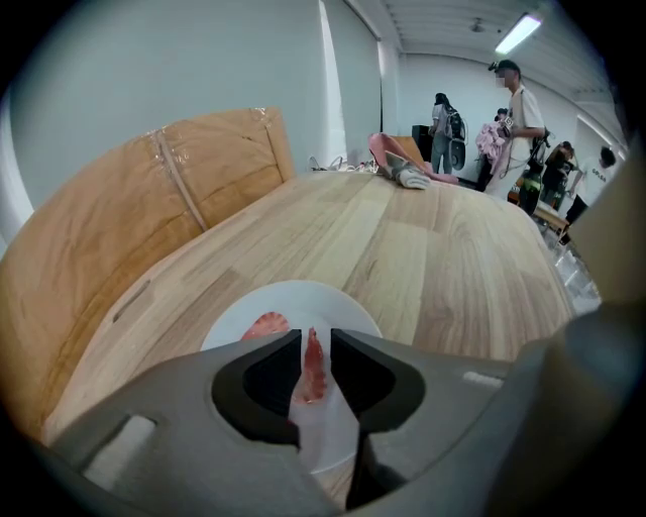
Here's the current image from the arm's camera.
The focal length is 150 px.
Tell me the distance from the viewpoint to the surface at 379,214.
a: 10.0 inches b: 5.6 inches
a
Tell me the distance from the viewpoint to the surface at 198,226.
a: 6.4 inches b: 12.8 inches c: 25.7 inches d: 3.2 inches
b
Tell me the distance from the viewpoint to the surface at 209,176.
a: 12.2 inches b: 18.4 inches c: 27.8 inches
a
